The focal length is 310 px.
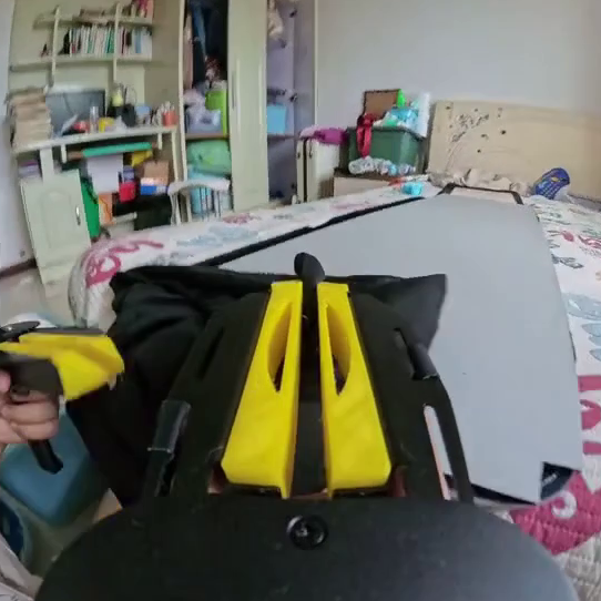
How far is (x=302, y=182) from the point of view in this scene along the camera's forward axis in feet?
12.336

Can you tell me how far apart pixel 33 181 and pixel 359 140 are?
3.398m

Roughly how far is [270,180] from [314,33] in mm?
2276

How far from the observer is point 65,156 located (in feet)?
7.646

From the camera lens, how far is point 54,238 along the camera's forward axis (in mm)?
2430

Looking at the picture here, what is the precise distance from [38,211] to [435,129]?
4211 millimetres

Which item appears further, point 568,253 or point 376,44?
point 376,44

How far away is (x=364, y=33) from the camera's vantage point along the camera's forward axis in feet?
10.101

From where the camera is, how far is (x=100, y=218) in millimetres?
3006

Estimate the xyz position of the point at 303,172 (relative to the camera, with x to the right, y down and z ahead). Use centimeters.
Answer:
(3.2, -158.8, 367.8)

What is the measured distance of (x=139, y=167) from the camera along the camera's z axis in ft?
10.275

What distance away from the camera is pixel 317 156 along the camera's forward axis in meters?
3.412

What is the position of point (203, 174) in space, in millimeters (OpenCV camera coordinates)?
(-1197, -1535, 3538)

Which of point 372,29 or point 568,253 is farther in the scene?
point 372,29

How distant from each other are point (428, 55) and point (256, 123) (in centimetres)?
232.3

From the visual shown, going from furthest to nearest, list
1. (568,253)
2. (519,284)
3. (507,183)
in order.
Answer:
(507,183), (568,253), (519,284)

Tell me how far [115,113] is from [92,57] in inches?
31.75

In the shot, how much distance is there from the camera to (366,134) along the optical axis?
3078 millimetres

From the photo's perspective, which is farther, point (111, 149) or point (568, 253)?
point (111, 149)

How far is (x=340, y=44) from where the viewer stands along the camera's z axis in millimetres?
3325

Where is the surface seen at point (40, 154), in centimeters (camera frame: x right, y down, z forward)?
(-243.8, -133.0, 211.3)

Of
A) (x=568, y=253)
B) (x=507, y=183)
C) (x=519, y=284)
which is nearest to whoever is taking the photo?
(x=519, y=284)

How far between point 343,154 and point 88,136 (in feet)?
9.335
